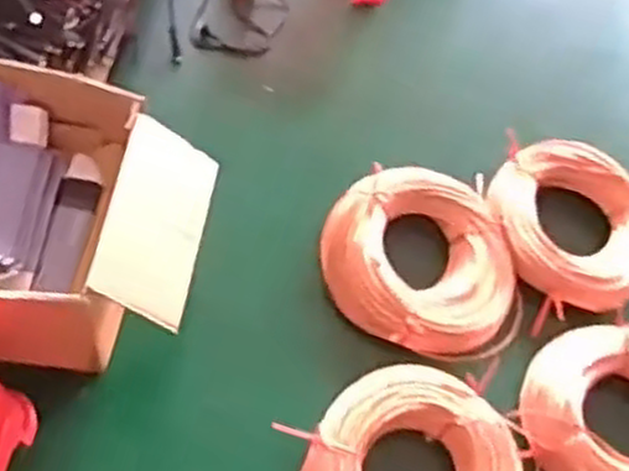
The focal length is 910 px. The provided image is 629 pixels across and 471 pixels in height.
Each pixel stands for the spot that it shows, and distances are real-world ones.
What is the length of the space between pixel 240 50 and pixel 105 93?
1.713 feet

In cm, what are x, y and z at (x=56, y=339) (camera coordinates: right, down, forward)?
(-38.7, 15.7, 133.1)

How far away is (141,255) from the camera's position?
4.618 feet

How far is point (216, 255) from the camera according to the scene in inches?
68.14

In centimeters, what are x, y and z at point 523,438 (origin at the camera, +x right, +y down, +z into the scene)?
(36.6, 36.0, 167.9)

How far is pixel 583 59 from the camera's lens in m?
2.140

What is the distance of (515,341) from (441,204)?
29.8cm

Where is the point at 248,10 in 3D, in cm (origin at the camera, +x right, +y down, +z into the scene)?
(-15.3, -52.0, 207.1)

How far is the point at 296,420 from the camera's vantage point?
1619mm

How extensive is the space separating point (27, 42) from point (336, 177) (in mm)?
666

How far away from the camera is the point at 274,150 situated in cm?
188.3

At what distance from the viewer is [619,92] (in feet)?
6.956

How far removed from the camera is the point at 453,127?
2.028 metres

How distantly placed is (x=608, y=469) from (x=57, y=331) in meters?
0.952

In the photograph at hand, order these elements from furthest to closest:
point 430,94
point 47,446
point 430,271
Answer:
point 430,94
point 430,271
point 47,446

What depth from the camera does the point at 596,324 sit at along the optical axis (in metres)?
1.797

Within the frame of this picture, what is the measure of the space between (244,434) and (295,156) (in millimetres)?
590

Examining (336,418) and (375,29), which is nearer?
(336,418)

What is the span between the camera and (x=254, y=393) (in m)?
1.638

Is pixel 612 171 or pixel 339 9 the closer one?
pixel 612 171

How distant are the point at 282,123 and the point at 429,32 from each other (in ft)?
1.479

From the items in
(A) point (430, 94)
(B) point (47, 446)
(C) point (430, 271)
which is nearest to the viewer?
(B) point (47, 446)

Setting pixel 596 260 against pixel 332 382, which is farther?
pixel 596 260
